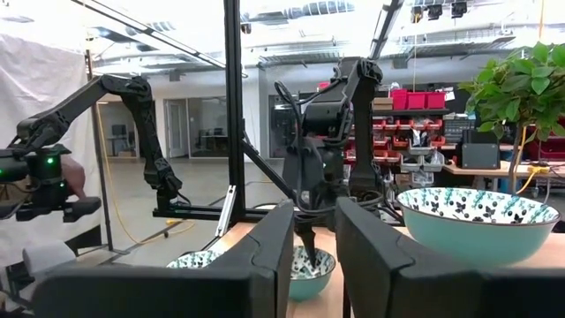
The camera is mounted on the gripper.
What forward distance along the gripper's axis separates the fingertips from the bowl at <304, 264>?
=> Roughly 29.5 centimetres
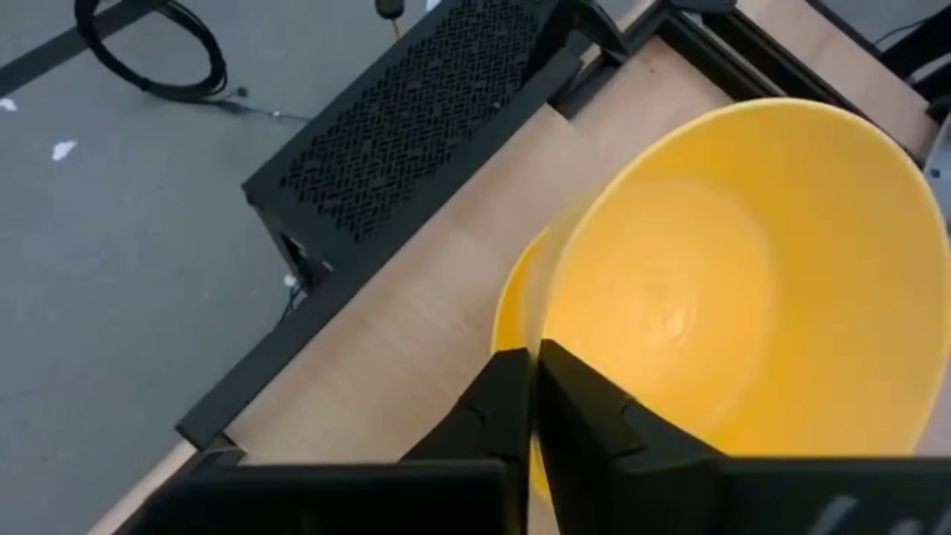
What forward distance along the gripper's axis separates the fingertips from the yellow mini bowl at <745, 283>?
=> Roughly 5.2 centimetres
